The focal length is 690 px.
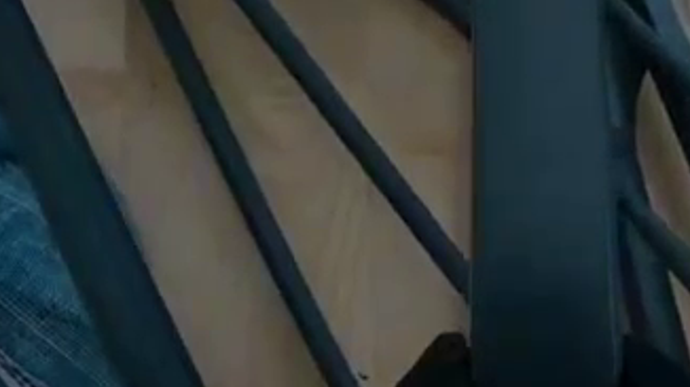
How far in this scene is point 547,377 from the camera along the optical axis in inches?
3.13

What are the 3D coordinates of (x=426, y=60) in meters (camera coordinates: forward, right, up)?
(0.293, 0.035, 0.056)

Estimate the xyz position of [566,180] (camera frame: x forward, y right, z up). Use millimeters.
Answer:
(85, 28, 2)

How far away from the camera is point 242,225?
10.03 inches

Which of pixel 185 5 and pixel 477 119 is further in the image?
pixel 185 5

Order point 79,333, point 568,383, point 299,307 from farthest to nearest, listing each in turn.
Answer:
point 299,307, point 79,333, point 568,383

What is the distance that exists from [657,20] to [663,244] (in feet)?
0.33

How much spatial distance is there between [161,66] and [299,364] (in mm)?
118

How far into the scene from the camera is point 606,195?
0.272ft

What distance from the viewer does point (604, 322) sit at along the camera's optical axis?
0.261 ft

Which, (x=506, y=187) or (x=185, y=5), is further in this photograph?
(x=185, y=5)

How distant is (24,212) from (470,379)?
141 mm

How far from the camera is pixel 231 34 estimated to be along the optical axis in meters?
0.27

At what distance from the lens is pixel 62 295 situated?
17.7 cm

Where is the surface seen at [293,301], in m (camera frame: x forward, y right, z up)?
(0.245, -0.017, -0.038)

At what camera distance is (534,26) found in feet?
0.30

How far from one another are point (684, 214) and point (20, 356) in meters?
0.25

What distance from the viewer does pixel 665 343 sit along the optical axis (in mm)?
249

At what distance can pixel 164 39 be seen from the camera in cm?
26.4

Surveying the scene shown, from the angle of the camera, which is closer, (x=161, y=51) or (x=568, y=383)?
(x=568, y=383)

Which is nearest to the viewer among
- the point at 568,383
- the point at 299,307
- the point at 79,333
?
the point at 568,383

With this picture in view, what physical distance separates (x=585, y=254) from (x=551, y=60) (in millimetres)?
26

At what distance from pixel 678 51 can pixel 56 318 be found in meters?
0.24
